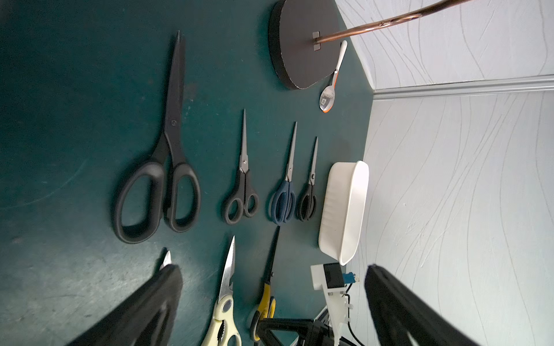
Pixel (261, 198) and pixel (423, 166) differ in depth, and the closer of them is pixel (261, 198).
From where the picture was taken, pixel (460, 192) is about 62 cm away.
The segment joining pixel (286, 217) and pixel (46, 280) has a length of 27 cm.
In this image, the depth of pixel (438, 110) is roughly 68 cm.
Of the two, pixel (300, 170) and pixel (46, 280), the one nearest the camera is pixel (46, 280).
